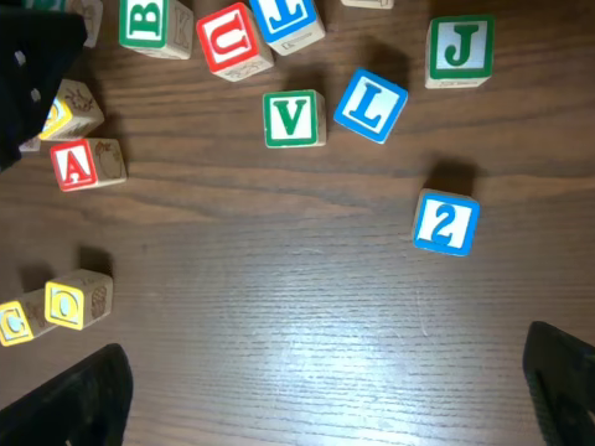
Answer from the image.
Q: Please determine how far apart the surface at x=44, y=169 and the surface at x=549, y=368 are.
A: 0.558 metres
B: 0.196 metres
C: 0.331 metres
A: C: 0.331 metres
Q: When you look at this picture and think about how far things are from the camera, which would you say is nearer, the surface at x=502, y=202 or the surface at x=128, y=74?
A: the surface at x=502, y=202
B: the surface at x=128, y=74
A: A: the surface at x=502, y=202
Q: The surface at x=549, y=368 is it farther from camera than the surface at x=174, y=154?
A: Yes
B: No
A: B: No
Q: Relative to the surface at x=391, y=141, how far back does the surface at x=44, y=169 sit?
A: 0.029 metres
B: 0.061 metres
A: B: 0.061 metres
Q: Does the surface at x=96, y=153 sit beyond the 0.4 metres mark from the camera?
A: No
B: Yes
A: A: No
